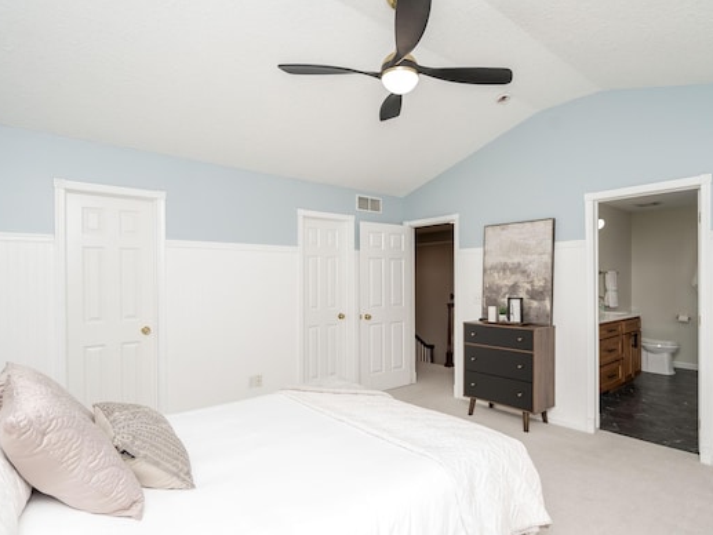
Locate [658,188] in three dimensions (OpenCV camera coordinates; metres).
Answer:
(2.40, -0.63, 3.17)

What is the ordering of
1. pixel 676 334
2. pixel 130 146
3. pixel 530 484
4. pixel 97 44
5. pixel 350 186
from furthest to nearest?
pixel 676 334, pixel 350 186, pixel 130 146, pixel 97 44, pixel 530 484

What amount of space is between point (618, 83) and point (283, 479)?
147 inches

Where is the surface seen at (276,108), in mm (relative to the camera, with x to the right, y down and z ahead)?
(-634, -1279, 3382)

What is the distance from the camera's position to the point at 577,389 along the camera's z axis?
369 centimetres

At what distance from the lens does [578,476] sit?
9.06ft

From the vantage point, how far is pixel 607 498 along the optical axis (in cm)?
247

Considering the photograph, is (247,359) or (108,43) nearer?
(108,43)

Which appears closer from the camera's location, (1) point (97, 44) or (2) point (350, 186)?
(1) point (97, 44)

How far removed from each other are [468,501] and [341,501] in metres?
0.56

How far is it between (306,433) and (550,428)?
8.99 ft

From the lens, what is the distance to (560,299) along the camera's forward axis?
3.84 meters

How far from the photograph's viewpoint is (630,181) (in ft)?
11.0

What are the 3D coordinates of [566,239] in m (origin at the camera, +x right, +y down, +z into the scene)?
(1.97, -0.26, 3.80)

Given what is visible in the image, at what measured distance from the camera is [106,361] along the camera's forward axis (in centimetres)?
353

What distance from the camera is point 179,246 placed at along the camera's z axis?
3.76 metres

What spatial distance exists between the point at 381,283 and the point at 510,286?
1569mm

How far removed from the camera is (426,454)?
1.68 meters

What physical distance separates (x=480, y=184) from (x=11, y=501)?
172 inches

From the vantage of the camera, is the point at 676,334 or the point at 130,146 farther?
the point at 676,334

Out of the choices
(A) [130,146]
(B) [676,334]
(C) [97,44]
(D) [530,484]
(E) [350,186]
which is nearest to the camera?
(D) [530,484]

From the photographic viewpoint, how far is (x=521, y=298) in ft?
13.3

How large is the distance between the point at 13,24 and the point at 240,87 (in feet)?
4.09
